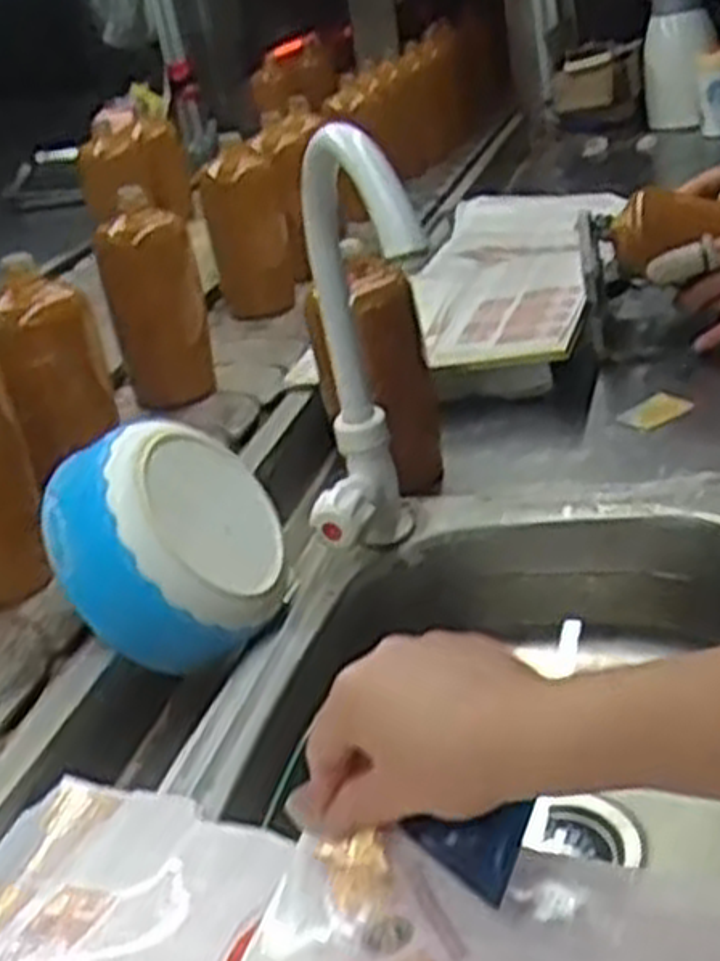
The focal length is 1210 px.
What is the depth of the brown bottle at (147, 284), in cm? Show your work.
Edges: (125, 185), (185, 407)
Actual span ≈ 20.5 cm
Span in pixels = √((185 − 125)² + (407 − 185)²) = 230 px
Depth = focal length × actual span ÷ span in pixels = 1210 × 20.5 ÷ 230 = 107.8 cm
